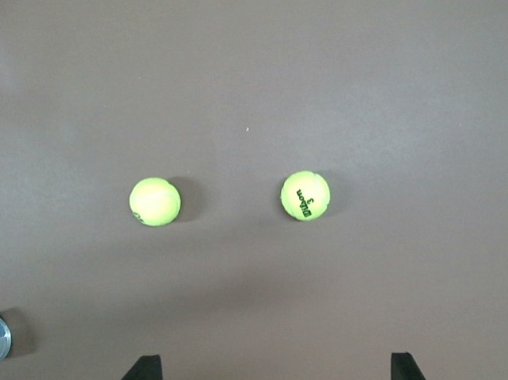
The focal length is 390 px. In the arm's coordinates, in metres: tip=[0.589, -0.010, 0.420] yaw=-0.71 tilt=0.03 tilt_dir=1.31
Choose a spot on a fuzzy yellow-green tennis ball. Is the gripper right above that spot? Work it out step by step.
Fuzzy yellow-green tennis ball: at (154, 200)
Going straight down, the gripper lands at: (295, 232)
Error right in the picture ≈ -0.187 m
Error up in the picture ≈ 0.054 m
Picture right, in the arm's axes = (cos(yaw), sin(yaw)) = (cos(-0.71), sin(-0.71)) = (0.758, -0.652)
Picture up, in the arm's axes = (-sin(yaw), cos(yaw)) = (0.652, 0.758)
Move = error right · picture right + error up · picture up = -0.187 · (0.758, -0.652) + 0.054 · (0.652, 0.758) = (-0.107, 0.163) m
Goal = tip + move = (0.589, -0.010) + (-0.107, 0.163) = (0.482, 0.153) m
Length of the move = √((-0.107)² + 0.163²) = 0.195 m
Lined up (within 0.02 m)? 0.195 ≥ 0.02, so no
